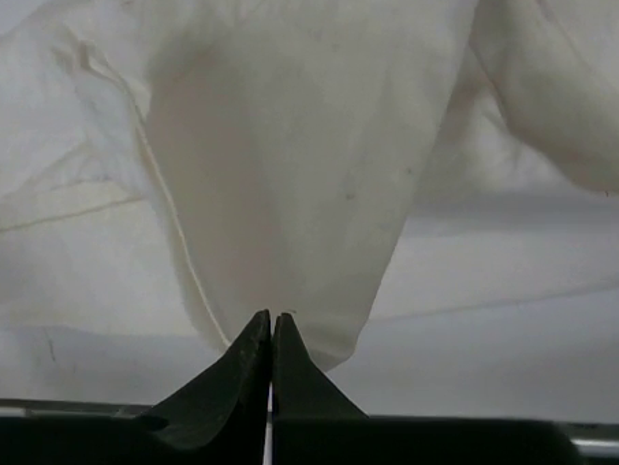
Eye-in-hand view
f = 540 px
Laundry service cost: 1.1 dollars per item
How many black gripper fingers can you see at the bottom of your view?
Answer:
I can see two black gripper fingers.
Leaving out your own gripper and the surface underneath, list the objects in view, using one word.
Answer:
Cloth
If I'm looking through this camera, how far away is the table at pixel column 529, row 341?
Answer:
~0.266 metres
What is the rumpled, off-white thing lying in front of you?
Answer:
It is a piece of fabric.
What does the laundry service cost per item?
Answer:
1.1 dollars
